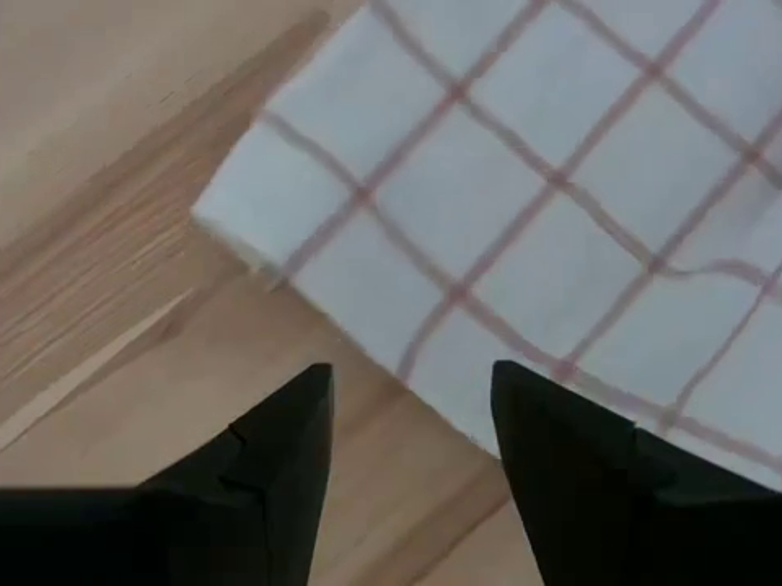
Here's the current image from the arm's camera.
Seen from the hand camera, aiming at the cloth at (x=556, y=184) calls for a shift up.
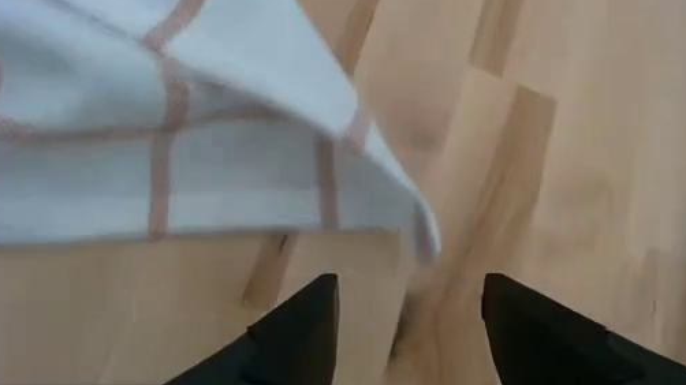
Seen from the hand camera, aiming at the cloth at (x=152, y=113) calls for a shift up.
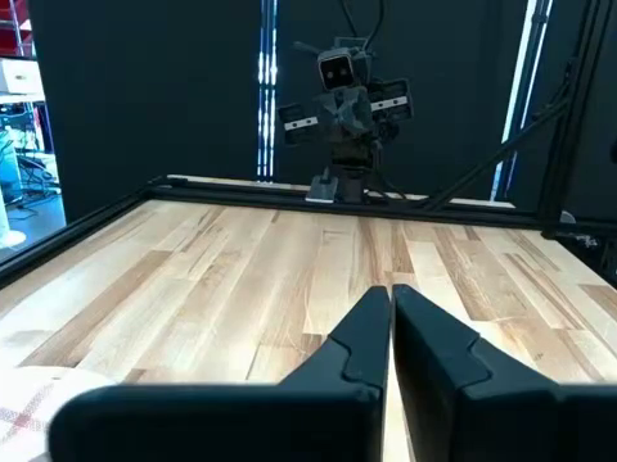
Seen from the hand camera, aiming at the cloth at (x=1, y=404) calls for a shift down.
